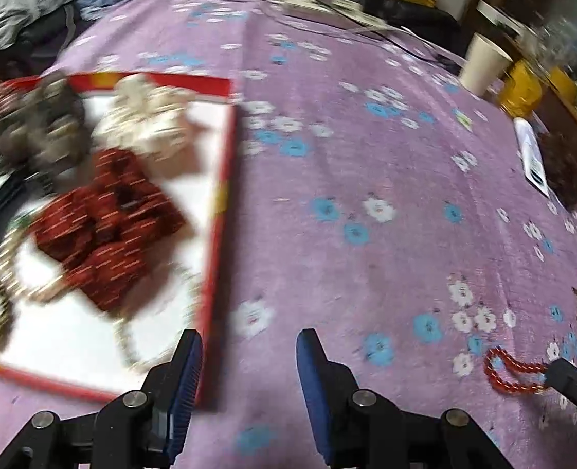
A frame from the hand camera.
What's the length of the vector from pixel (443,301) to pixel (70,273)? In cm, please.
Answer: About 25.7 cm
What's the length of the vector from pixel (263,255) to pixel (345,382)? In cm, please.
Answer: About 13.2 cm
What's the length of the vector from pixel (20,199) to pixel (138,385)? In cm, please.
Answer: About 16.6 cm
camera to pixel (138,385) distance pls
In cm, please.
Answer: About 14.6 cm
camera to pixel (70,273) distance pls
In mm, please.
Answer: About 141 mm
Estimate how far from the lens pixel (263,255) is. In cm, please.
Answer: About 21.1 cm
